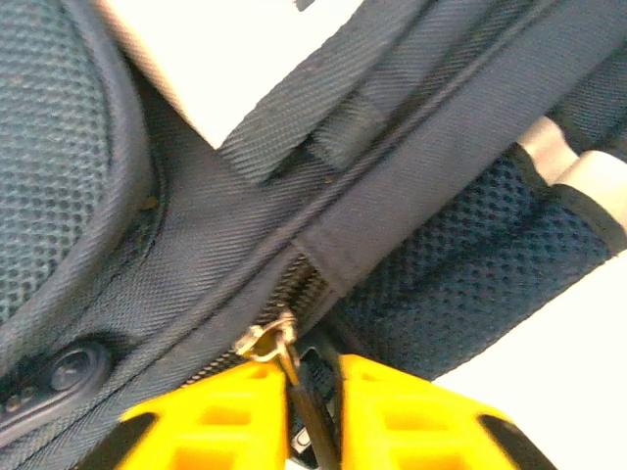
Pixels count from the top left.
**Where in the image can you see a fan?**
Not in this picture.

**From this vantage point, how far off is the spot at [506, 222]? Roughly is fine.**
11 cm.

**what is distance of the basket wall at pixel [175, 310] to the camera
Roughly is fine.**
Not in the image.

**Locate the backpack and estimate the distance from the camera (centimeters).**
[196, 235], 8 cm

